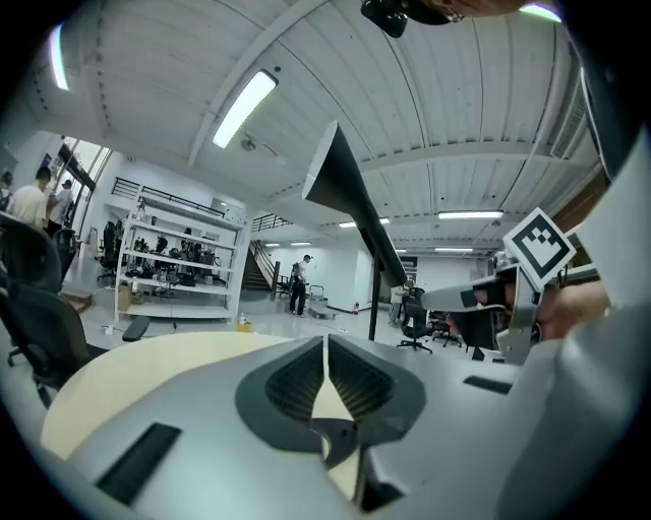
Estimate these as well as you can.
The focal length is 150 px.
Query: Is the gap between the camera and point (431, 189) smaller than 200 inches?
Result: yes
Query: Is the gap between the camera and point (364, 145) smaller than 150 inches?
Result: yes
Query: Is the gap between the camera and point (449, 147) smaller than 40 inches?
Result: no
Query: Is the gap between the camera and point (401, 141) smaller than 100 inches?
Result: yes
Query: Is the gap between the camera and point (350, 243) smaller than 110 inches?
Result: no
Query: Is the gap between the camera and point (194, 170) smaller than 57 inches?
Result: no
